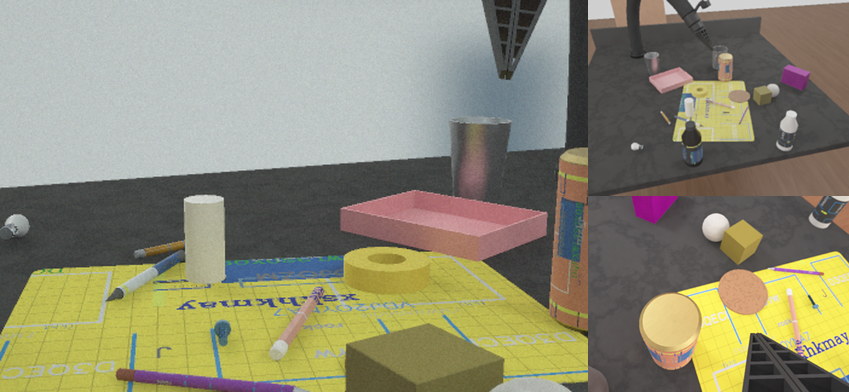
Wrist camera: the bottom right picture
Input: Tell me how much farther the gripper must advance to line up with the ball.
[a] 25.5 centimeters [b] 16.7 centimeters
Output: a
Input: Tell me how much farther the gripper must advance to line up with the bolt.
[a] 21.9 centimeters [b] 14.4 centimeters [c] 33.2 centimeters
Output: a
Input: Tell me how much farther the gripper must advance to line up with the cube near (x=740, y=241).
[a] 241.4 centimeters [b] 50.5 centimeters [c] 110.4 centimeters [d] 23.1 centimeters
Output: d
